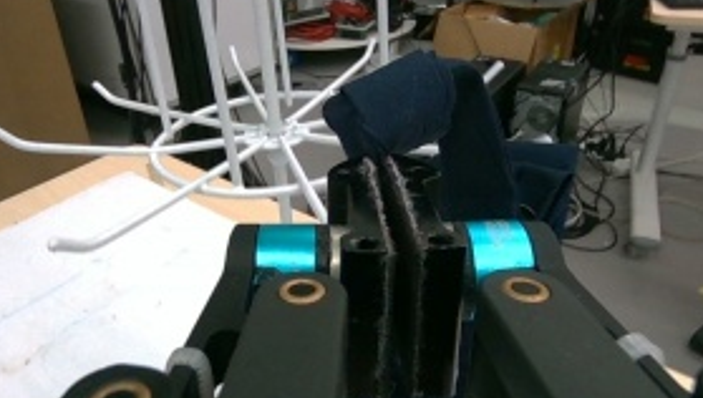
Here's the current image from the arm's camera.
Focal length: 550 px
more remote of the surface at [36, 127] and the surface at [621, 263]	surface at [36, 127]
depth reading for the surface at [333, 248] (meters)	0.09
larger camera distance the surface at [555, 74] or the surface at [44, 336]	surface at [555, 74]
depth reading for the surface at [641, 76] (meters)	2.64
estimated depth of the surface at [588, 238] (meters)	1.58
